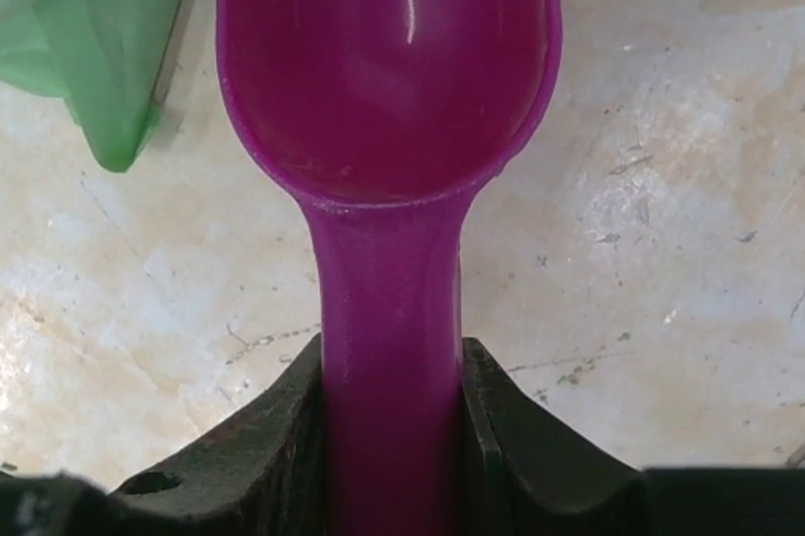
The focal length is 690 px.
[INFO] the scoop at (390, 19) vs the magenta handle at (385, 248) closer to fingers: The magenta handle
